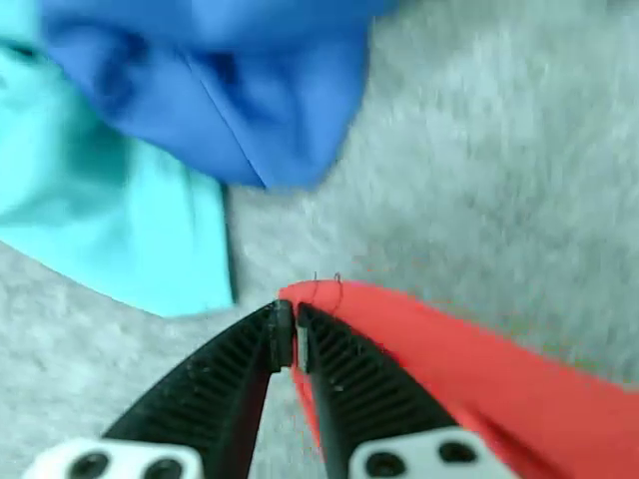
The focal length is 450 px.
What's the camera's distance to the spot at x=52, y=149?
0.143 m

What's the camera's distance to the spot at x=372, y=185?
0.179 m

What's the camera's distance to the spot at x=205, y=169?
0.152 m

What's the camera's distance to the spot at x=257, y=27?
0.142 m

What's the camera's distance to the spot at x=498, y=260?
0.184 m

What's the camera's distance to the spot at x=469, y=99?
0.176 m

